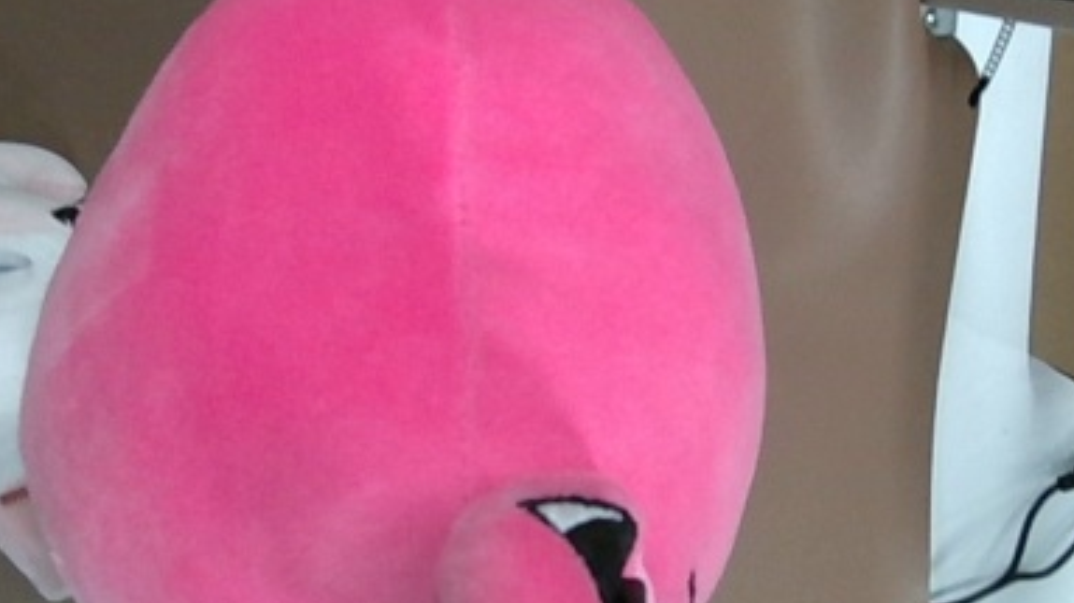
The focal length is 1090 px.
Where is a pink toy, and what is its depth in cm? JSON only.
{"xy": [402, 312], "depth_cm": 15.8}
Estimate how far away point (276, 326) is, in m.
0.160
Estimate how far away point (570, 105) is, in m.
0.180
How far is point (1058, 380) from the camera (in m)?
0.792
